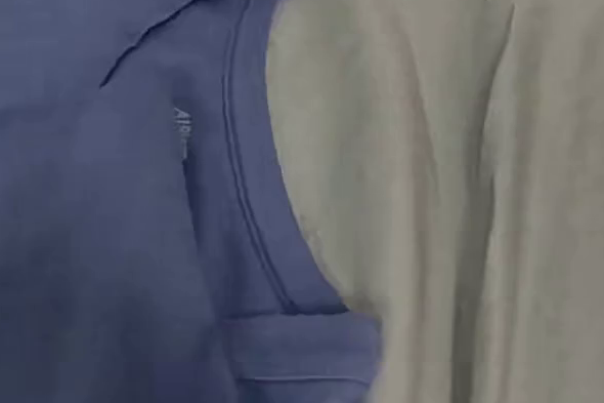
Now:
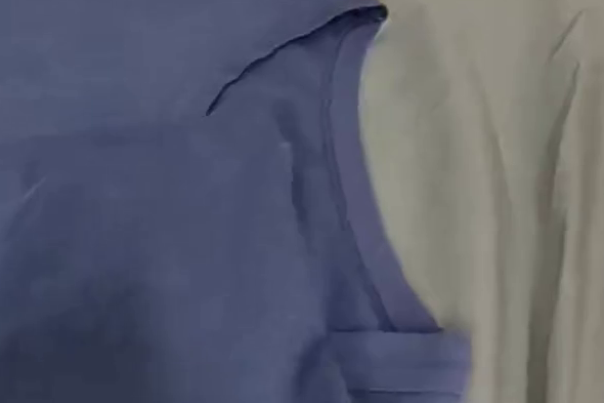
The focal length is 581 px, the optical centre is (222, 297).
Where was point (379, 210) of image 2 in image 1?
[284, 180]
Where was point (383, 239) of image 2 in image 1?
[288, 211]
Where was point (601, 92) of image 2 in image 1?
[538, 38]
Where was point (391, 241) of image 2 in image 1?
[297, 213]
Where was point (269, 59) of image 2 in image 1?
[171, 23]
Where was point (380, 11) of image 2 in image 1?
out of view
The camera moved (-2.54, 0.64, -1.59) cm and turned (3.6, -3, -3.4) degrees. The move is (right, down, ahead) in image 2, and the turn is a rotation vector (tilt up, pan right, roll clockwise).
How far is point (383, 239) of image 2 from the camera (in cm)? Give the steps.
Same point in image 1: (288, 211)
Lens distortion: small
Corrected for the turn = (288, 211) rotated by (-3.6, 3, 3.4) degrees = (322, 252)
Disparity in x = 322 − 383 = -61 px
Pixels from centre = 322 − 222 = 100 px
Depth = (focal length × move right − pixels from centre × move ahead) / disparity = (581 × (-2.54) − 100 × (-1.59)) / (-61) = (-1475.74 − (-159)) / (-61) = -1316.74 / (-61) = 21.6 cm
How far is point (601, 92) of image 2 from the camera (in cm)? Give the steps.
Same point in image 1: (538, 38)
Lens distortion: too large to triangulate
Depth by eye ≈ 23.2 cm
